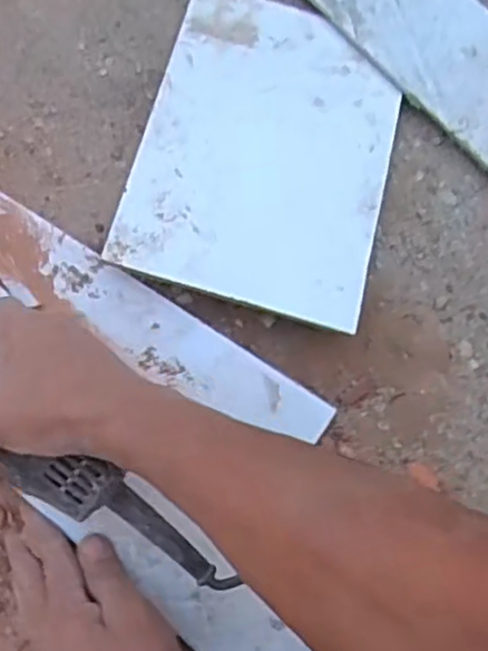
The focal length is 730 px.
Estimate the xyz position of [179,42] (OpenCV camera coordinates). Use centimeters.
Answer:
(-4.9, -21.8, 55.7)

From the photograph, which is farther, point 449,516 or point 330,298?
point 330,298

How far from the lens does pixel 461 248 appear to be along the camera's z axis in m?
0.56

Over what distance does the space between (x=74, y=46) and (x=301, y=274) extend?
0.26 meters

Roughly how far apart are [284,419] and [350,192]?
0.17 metres

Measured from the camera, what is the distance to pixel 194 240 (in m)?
0.51

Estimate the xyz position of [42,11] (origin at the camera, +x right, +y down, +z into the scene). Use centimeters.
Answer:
(-16.2, -25.2, 57.5)

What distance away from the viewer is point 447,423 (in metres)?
0.54

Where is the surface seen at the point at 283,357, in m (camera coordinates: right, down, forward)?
(0.029, 0.023, 0.541)

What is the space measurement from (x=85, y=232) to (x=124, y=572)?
0.812ft

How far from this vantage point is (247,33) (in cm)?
56.2

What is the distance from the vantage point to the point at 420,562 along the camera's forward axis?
10.67 inches

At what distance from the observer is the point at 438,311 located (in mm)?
553

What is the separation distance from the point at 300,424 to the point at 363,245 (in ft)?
0.44

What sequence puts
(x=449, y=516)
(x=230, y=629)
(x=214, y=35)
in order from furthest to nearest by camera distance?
(x=214, y=35)
(x=230, y=629)
(x=449, y=516)

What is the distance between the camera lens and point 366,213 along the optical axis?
53.3 centimetres

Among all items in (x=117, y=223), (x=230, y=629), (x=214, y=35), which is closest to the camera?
(x=230, y=629)

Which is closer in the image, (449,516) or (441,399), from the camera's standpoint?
(449,516)

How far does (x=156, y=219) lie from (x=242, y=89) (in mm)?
127

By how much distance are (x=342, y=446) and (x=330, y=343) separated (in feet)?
0.24

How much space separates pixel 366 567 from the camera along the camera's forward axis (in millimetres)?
277

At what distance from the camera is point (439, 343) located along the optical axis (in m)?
0.55
